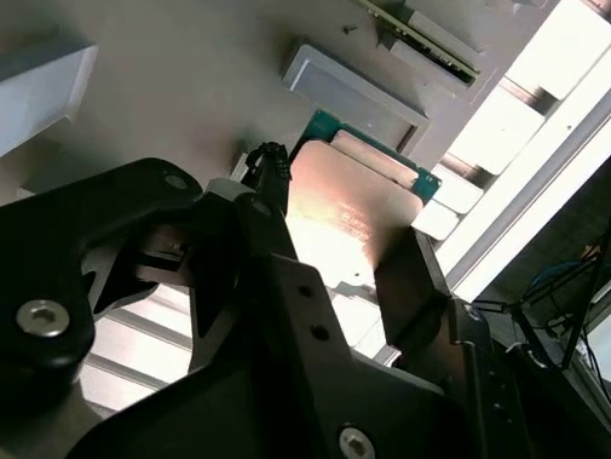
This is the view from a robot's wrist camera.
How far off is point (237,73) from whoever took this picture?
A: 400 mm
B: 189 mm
B
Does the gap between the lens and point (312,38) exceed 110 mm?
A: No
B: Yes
B
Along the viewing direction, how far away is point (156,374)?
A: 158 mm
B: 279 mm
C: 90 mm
B
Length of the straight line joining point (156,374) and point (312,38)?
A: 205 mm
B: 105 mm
A
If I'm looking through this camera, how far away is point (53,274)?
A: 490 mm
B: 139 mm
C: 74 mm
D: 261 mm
C
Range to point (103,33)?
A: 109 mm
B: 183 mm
B
